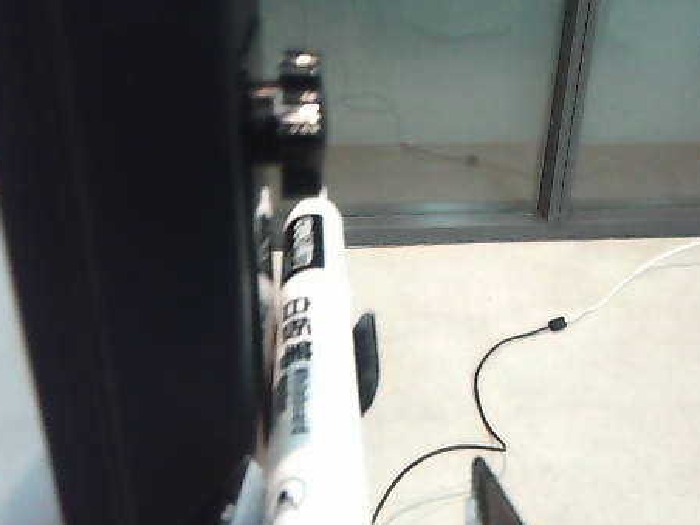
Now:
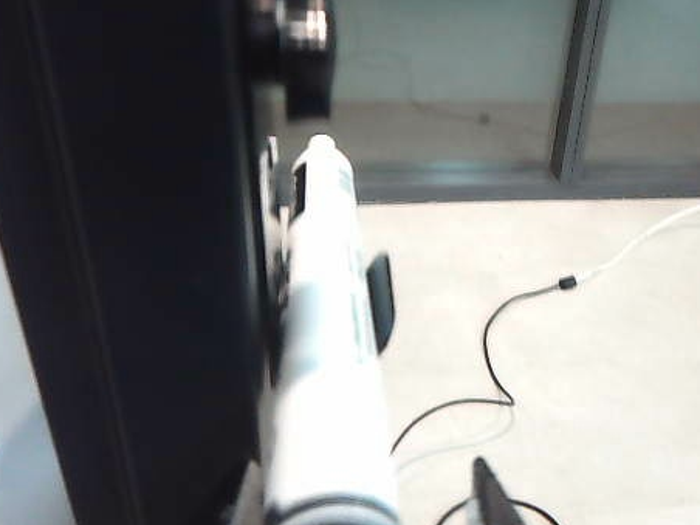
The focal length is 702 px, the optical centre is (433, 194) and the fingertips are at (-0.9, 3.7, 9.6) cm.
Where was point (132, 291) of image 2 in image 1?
[143, 345]
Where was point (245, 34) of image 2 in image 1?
[247, 122]
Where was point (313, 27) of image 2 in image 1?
[307, 115]
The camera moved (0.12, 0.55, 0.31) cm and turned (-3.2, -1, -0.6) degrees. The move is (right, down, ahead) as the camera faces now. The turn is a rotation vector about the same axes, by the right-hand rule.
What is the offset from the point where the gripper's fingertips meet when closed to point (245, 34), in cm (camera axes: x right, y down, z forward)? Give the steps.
In image 1: (247, 122)
Lens distortion: small
With the camera's turn undone = (247, 122) rotated by (3.2, 1, 0.6) degrees = (260, 81)
Disparity in y = 81 − 34 = 47 px
Pixels from centre = 81 − 194 = -113 px
Depth = (focal length × move down − pixels from centre × move ahead) ÷ disparity = (702 × 0.55 − (-113) × 0.31) ÷ 47 = (386.1 − (-35.03)) ÷ 47 = 421.13 ÷ 47 = 9.0 cm
Right of the camera = (x − centre x) × depth ÷ focal length = (245 − 433) × 9.0 ÷ 702 = -2.4 cm
Down from the camera = (y − centre y) × depth ÷ focal length = (34 − 194) × 9.0 ÷ 702 = -2.1 cm
Offset = (right, down, depth) − fingertips = (-2.4, -2.1, 9.0) − (-0.9, 3.7, 9.6) = (-1.5, -5.8, -0.6) cm
Would closing now pinch that exact spot? no
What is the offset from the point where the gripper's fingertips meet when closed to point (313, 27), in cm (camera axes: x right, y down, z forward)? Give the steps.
In image 1: (307, 115)
Lens distortion: small
With the camera's turn undone = (307, 115) rotated by (3.2, 1, 0.6) degrees = (320, 74)
Disparity in y = 74 − 27 = 47 px
Pixels from centre = 74 − 194 = -120 px
Depth = (focal length × move down − pixels from centre × move ahead) ÷ disparity = (702 × 0.55 − (-120) × 0.31) ÷ 47 = (386.1 − (-37.2)) ÷ 47 = 423.3 ÷ 47 = 9.0 cm
Right of the camera = (x − centre x) × depth ÷ focal length = (313 − 433) × 9.0 ÷ 702 = -1.5 cm
Down from the camera = (y − centre y) × depth ÷ focal length = (27 − 194) × 9.0 ÷ 702 = -2.1 cm
Offset = (right, down, depth) − fingertips = (-1.5, -2.1, 9.0) − (-0.9, 3.7, 9.6) = (-0.6, -5.8, -0.6) cm
Would closing now pinch that exact spot? no
